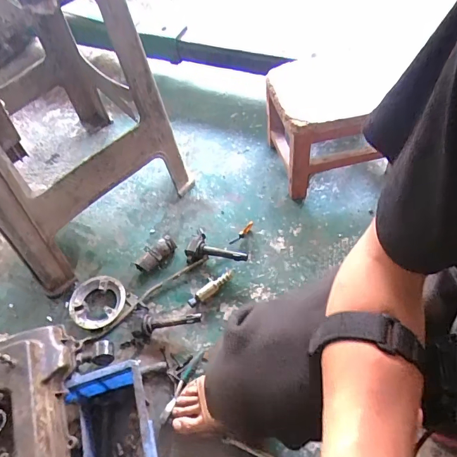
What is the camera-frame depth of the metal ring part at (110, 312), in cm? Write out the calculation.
Edge pixels: (69, 302), (125, 302)
Physical size across the view ≈ 12.6 cm
Apparent size = 125 - 69 = 56 px
Focal length ≈ 400 px
Distance from the camera = focal length × physical size / apparent size = 400 × 12.6 / 56 = 90.0 cm
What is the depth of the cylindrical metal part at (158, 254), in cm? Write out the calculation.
Edge pixels: (136, 267), (175, 243)
Physical size across the view ≈ 10.9 cm
Apparent size = √((175 - 136)² + (267 - 243)²) = 46 px
Distance from the camera = focal length × physical size / apparent size = 400 × 10.9 / 46 = 94.8 cm
